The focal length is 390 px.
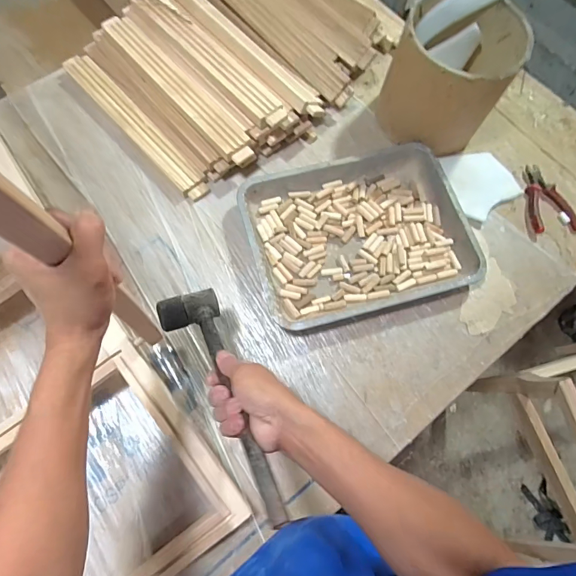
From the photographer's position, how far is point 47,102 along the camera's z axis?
2.579 feet

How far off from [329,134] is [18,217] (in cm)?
67.1

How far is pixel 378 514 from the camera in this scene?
1.225 feet

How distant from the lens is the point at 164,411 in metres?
0.542

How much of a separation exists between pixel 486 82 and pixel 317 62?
1.054ft

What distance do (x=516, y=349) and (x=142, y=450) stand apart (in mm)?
1348

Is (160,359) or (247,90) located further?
(247,90)

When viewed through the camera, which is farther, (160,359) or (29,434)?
(160,359)

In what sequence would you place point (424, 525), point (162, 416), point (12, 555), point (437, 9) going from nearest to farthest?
point (12, 555)
point (424, 525)
point (162, 416)
point (437, 9)

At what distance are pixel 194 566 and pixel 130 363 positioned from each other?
31.1cm

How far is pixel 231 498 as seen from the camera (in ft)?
1.773

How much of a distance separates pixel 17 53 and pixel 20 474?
2049mm

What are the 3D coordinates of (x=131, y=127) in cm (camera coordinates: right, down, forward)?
(-30.2, -31.1, 74.3)

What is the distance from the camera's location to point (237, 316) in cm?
67.0

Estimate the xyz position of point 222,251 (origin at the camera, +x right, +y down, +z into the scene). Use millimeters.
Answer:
(-119, -66, 704)

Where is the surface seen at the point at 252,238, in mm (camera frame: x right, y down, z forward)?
(-61, -85, 669)

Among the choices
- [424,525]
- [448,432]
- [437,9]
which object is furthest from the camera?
[448,432]

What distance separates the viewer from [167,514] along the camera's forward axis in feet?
1.872

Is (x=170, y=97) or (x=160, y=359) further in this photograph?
(x=170, y=97)

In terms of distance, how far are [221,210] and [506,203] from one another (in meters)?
0.556

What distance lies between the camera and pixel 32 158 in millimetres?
727

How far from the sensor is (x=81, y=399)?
0.317 meters

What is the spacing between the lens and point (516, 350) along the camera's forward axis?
143.4 cm
